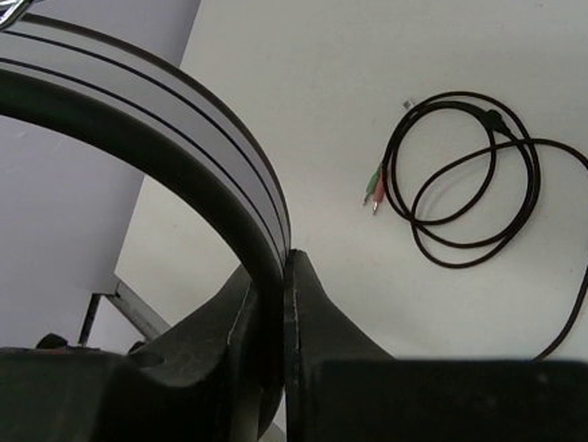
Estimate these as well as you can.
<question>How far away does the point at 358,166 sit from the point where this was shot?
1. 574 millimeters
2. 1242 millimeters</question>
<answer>1</answer>
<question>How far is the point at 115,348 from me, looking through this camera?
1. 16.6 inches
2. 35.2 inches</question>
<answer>2</answer>
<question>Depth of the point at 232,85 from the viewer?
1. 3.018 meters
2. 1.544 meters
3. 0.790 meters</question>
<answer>3</answer>
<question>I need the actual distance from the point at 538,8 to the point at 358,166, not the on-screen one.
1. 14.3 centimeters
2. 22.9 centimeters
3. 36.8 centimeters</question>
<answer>2</answer>
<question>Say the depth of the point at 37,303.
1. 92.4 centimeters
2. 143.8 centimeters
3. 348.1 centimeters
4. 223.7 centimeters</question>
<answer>1</answer>
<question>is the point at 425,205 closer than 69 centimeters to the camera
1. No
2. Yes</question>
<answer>2</answer>
